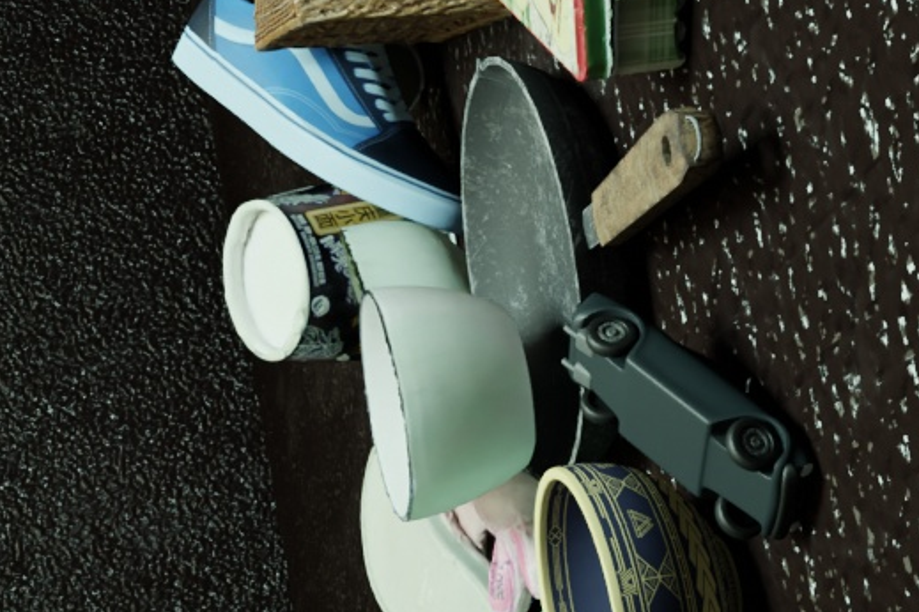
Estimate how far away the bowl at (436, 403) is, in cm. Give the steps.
Edges: (426, 287), (426, 518)
Physical size ≈ 11.2 cm
Size in the image = 518 - 287 = 231 px
Focal length ≈ 1620 px
Depth = focal length × physical size / size in the image = 1620 × 11.2 / 231 = 78.5 cm
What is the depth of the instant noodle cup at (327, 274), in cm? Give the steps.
Edges: (222, 277), (468, 277)
Physical size ≈ 16.0 cm
Size in the image = 468 - 222 = 246 px
Depth = focal length × physical size / size in the image = 1620 × 16.0 / 246 = 105.4 cm
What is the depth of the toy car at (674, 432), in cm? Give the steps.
Edges: (570, 318), (802, 517)
Physical size ≈ 10.8 cm
Size in the image = √((802 - 570)² + (517 - 318)²) = 306 px
Depth = focal length × physical size / size in the image = 1620 × 10.8 / 306 = 57.2 cm
